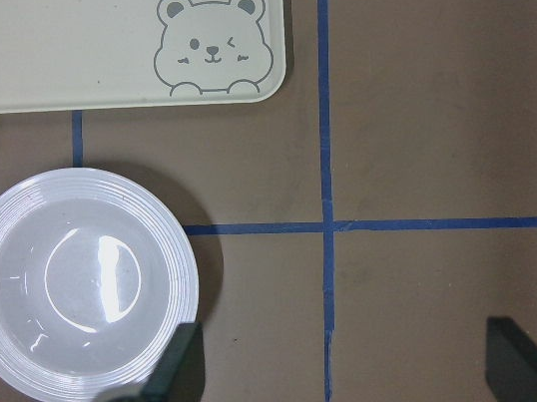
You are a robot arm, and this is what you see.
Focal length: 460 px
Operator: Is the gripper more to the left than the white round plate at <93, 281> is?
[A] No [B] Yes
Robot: A
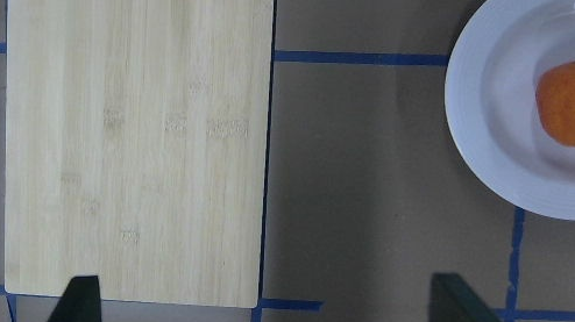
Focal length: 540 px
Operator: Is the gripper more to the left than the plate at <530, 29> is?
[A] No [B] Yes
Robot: B
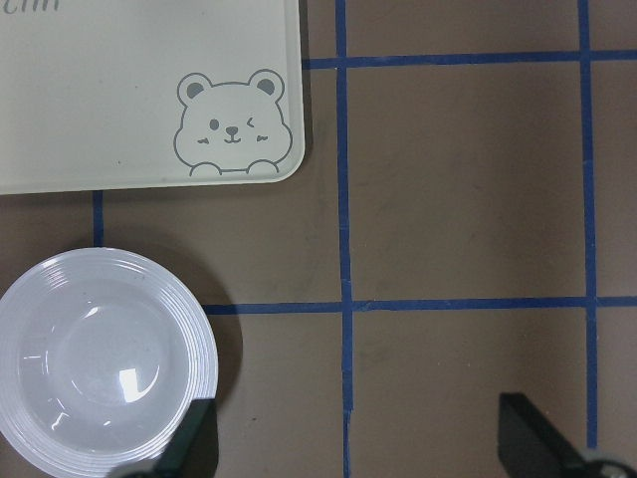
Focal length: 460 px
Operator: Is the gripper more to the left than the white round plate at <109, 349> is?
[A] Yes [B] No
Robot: B
